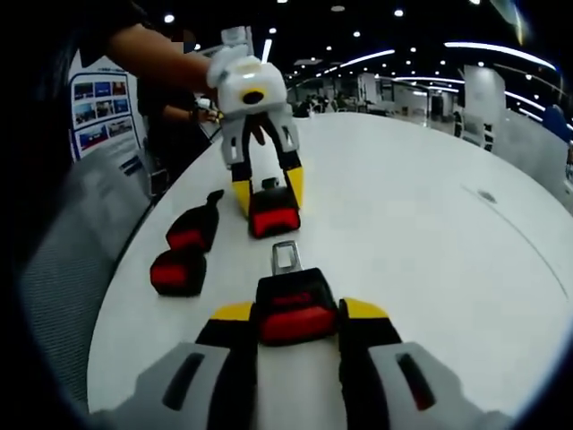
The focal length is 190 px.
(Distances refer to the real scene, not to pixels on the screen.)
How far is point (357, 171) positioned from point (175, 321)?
0.337 meters

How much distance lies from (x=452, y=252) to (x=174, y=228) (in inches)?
11.56

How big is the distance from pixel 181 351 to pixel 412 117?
21.328 feet

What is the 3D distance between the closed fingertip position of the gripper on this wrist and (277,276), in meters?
0.027

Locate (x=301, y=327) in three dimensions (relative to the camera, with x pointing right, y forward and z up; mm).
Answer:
(5, 95, -61)

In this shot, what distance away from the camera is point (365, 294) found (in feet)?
0.420

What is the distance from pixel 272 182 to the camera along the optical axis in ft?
0.957

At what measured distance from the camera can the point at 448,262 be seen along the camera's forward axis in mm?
131

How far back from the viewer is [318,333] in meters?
0.096

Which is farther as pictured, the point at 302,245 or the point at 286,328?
the point at 302,245

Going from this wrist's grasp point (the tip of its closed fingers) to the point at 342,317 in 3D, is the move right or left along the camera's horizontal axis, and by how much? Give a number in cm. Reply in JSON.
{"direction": "right", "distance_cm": 2.3}

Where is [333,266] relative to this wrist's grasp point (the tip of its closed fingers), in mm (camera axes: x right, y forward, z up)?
(31, 31, 22)

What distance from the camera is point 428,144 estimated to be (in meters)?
0.474

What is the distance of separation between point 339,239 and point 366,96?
6.396 meters

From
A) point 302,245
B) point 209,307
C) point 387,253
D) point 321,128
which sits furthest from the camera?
point 321,128

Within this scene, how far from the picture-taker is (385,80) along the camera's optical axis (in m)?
4.197

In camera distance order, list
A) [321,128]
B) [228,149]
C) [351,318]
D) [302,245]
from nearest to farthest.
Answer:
[351,318] → [302,245] → [228,149] → [321,128]

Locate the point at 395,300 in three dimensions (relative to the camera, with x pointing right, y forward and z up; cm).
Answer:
(7.7, 11.8, -6.0)

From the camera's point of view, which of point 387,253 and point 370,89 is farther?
point 370,89

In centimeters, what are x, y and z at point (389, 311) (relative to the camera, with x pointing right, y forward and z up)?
(7.0, 11.2, -6.6)

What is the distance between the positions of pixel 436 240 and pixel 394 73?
6.623 metres

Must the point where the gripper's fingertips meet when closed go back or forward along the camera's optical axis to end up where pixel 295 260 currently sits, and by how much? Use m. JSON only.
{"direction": "forward", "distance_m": 0.035}

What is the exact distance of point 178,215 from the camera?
27.1 centimetres

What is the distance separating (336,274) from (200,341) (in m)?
0.115

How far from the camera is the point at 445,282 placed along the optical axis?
0.379 feet

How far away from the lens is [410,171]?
0.299 m

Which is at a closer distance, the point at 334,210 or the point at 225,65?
the point at 225,65
